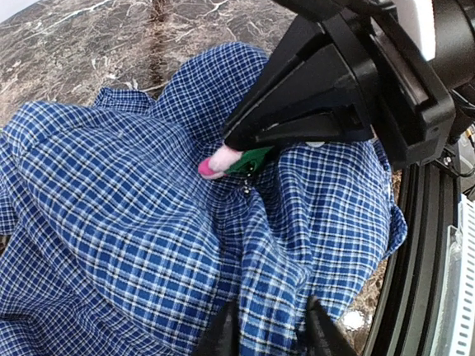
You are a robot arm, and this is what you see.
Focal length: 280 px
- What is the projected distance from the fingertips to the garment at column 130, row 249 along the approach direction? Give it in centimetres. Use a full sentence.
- The along-axis distance from the fingertips to the garment at column 130, row 249 works out to 1.3 cm.
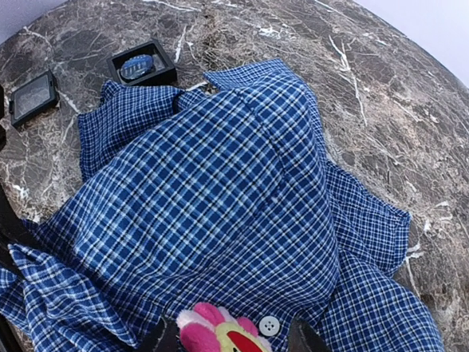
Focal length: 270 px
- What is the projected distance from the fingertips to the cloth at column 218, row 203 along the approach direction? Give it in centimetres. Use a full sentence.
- The along-axis distance from the fingertips to the cloth at column 218, row 203 works out to 4.2 cm.
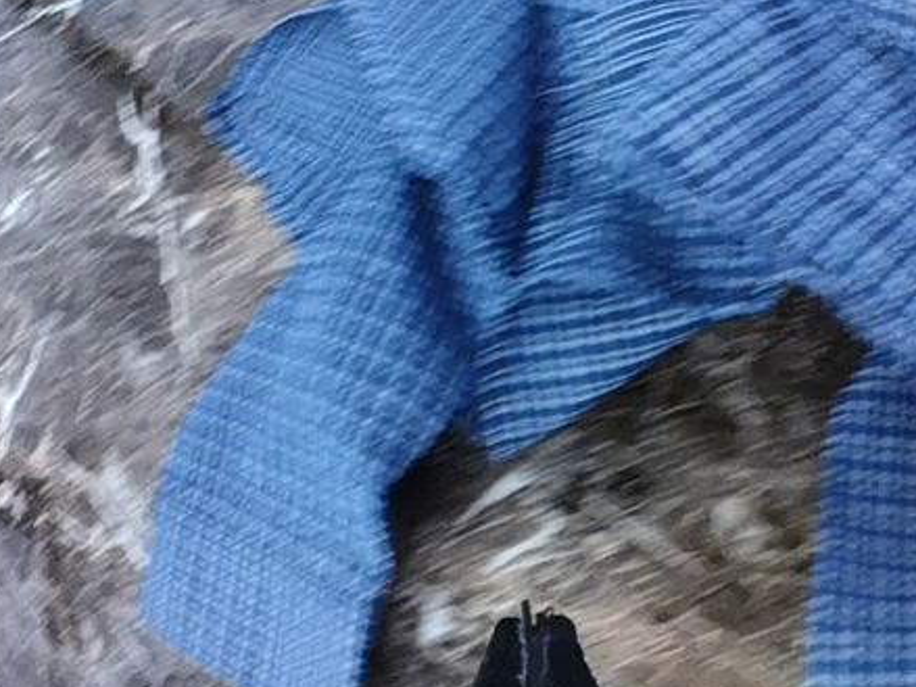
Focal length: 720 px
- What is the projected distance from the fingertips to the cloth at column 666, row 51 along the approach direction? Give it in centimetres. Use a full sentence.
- The along-axis distance from the fingertips to the cloth at column 666, row 51 works out to 11.5 cm.
